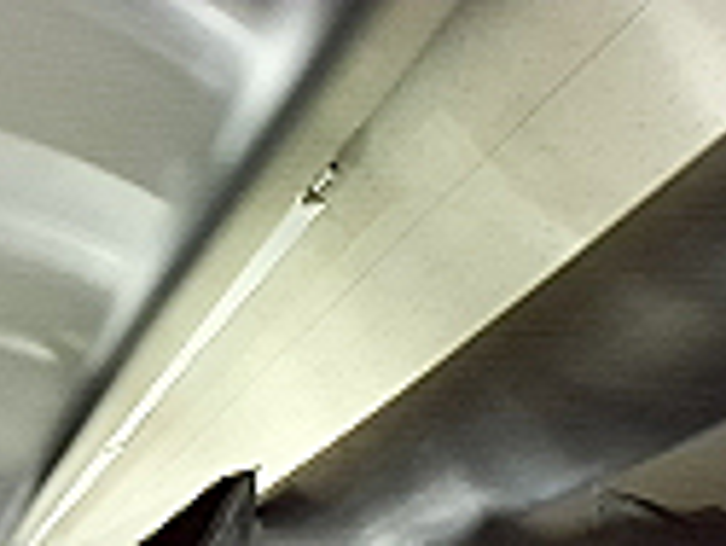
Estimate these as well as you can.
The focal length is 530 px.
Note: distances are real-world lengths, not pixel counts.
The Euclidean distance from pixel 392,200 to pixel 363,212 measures 64mm.
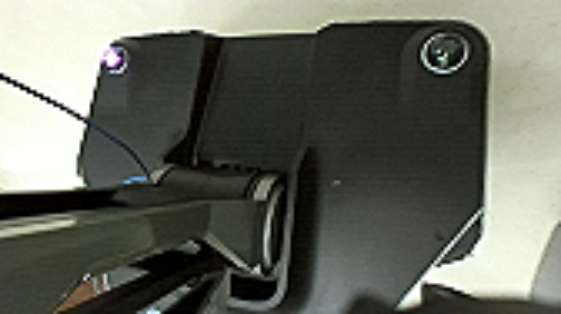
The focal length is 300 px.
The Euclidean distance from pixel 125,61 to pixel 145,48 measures 43mm.
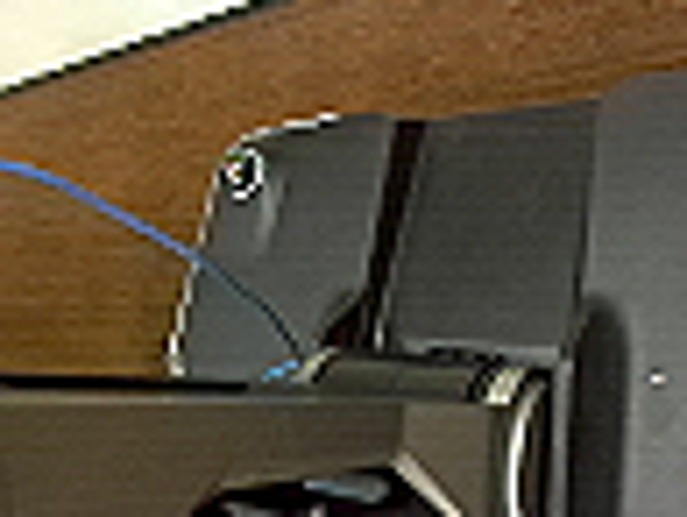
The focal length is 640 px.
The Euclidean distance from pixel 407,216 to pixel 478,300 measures 119mm.
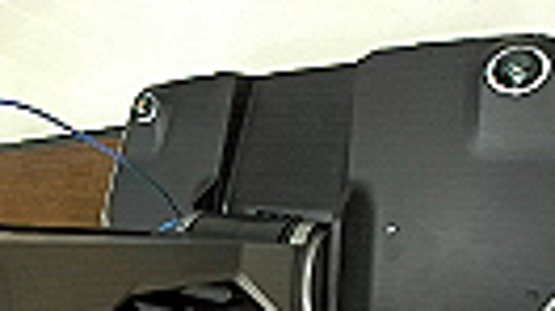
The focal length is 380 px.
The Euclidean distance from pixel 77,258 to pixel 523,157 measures 425mm.
